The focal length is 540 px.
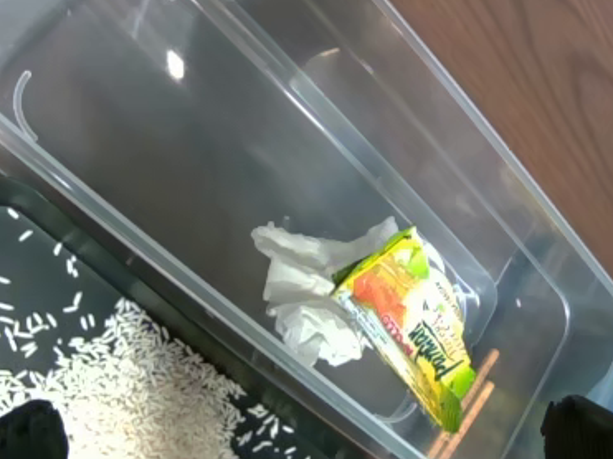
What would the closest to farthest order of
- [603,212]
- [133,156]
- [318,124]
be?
[133,156] < [318,124] < [603,212]

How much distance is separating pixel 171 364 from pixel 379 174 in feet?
0.522

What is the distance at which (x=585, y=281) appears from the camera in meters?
0.277

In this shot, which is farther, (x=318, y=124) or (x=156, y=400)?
(x=318, y=124)

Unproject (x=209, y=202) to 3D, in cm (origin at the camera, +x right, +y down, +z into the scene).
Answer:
(-5.1, -1.4, 27.8)

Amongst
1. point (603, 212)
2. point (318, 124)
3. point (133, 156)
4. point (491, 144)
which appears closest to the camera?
point (491, 144)

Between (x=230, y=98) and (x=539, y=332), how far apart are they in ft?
0.720

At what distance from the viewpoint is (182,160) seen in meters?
0.272

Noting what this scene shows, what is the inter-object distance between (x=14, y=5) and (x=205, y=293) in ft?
0.510

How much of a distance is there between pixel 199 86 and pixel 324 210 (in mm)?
96

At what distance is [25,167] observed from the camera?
0.242 meters

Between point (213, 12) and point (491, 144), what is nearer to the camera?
point (491, 144)

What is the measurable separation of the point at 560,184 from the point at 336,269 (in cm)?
23.2

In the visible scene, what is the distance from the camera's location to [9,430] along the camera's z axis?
3.09 inches

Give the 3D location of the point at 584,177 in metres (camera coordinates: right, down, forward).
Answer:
(0.218, -0.041, 0.422)

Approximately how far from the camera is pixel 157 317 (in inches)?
10.46

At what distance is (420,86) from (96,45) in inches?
6.02

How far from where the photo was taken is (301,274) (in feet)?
0.872

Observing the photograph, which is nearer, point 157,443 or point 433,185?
point 157,443

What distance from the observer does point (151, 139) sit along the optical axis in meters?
0.266

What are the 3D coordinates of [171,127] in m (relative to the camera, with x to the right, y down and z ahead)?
(-0.068, -0.051, 0.270)

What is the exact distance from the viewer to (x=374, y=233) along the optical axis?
303mm

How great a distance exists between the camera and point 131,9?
262 millimetres
